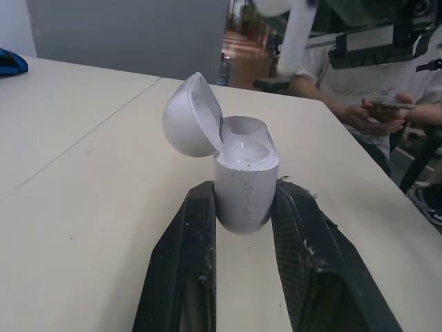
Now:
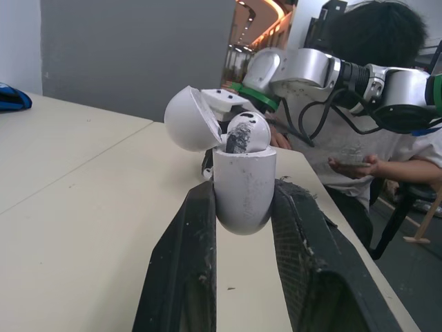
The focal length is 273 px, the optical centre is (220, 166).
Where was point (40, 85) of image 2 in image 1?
[32, 45]
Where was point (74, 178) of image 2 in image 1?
[83, 143]
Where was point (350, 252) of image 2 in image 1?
on the gripper
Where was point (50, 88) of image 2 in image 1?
[43, 48]
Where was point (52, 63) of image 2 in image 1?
[42, 20]
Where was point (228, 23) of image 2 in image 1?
out of view
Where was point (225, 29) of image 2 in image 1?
out of view
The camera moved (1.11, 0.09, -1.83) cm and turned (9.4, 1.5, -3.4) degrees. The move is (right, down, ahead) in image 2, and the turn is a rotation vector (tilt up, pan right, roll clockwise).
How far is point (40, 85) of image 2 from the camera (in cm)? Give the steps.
In image 1: (32, 45)
Lens distortion: small
Corrected for the turn = (32, 45) rotated by (-9.4, -1.5, 3.4) degrees = (39, 83)
Shift in y = 83 - 85 = -2 px, too small to triangulate
Estimated depth ≈ 81.8 cm
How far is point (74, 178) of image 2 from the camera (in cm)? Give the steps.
In image 1: (83, 143)
Lens distortion: small
Corrected for the turn = (83, 143) rotated by (-9.4, -1.5, 3.4) degrees = (75, 179)
Shift in x = 75 - 74 = 1 px, too small to triangulate
Estimated depth ≈ 34.9 cm
